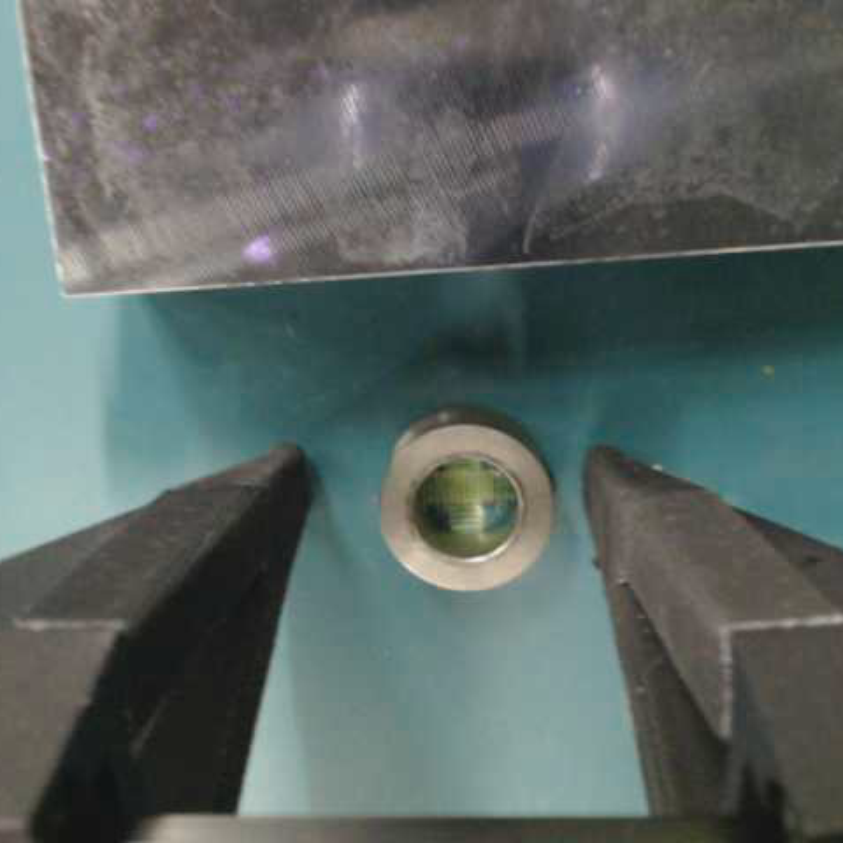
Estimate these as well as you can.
Q: Would the washer go between two walls 0.04 m apart? (yes/no)
A: Yes.
Q: How far would I have to move to get from the teal table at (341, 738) to the washer at (469, 499) in a straight line? Roughly is fine.
A: 0.05 m.
